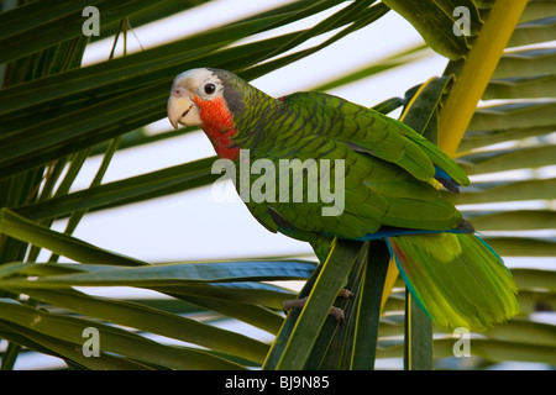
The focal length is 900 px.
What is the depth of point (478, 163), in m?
0.814
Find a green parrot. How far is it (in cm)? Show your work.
Pixel: (361, 182)
Opposite edges: (178, 75), (517, 303)
Span in the image = sqrt((517 - 178)^2 + (303 - 75)^2) = 409 px
Physical span ≈ 29.0 cm
Distance from the camera = focal length * physical span / span in the image = 900 * 29.0 / 409 = 63.8 cm
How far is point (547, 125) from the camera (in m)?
0.781
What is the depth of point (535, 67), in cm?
76.7
